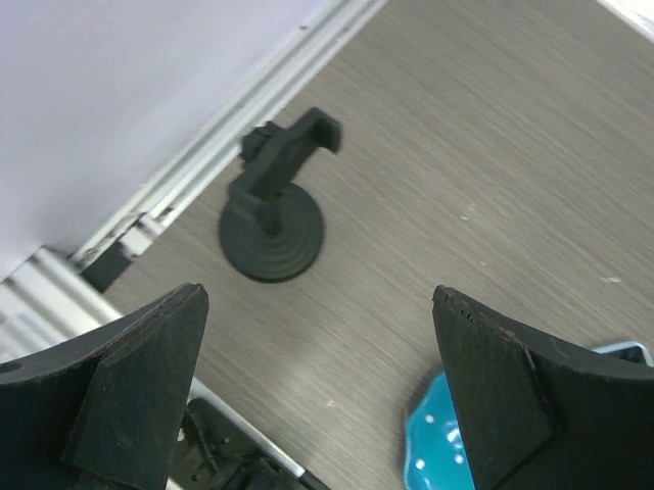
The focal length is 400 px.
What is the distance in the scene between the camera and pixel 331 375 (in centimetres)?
40.7

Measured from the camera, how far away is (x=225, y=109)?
0.485 metres

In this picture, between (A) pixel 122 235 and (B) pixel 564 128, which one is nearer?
(A) pixel 122 235

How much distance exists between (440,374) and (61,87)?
424 millimetres

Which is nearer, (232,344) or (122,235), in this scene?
(232,344)

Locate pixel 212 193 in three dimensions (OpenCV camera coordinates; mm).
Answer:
(-125, -58, 432)

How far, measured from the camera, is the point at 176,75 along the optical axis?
0.390 m

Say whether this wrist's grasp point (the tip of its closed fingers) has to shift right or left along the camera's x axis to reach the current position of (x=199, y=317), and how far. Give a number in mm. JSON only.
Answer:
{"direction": "left", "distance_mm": 42}

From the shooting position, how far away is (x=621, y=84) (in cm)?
52.3

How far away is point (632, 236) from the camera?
478 mm

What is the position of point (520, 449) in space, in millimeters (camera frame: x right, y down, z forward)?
(42, 44, 86)

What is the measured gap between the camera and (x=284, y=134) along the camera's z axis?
0.727 feet

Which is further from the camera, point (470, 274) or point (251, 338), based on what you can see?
point (470, 274)

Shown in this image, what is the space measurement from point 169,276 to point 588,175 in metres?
0.503

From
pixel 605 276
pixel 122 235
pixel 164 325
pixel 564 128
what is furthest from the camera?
pixel 564 128

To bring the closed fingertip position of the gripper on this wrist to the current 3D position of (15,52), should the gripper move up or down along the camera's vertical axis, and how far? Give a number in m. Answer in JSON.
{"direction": "up", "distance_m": 0.141}

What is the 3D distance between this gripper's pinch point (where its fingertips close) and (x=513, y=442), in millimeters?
80

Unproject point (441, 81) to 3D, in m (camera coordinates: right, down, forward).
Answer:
(0.141, -0.205, 0.493)

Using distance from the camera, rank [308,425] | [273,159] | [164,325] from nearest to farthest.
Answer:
[164,325] → [273,159] → [308,425]

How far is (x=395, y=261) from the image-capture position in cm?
43.9

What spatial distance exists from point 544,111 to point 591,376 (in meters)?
0.528

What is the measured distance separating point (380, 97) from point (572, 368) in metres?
0.453

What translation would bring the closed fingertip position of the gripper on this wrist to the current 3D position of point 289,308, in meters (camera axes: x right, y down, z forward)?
(-0.036, 0.046, 0.266)

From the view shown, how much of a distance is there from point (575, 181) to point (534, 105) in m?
0.108

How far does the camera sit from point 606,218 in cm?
47.9

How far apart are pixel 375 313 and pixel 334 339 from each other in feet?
0.167

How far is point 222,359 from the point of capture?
0.398 m
